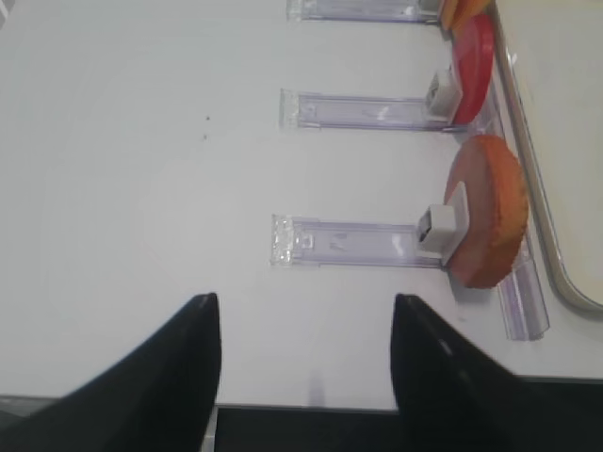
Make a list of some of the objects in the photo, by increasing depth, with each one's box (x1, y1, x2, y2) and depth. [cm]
orange round disc: [445, 136, 529, 288], 25.9 cm
white plastic block: [417, 205, 456, 256], 30.1 cm
clear plastic rail: [271, 216, 549, 341], 34.0 cm
red round disc: [453, 14, 495, 124], 34.5 cm
white plastic block: [426, 70, 463, 121], 37.0 cm
clear plastic rail: [281, 89, 467, 133], 40.3 cm
beige tray: [497, 0, 603, 310], 44.3 cm

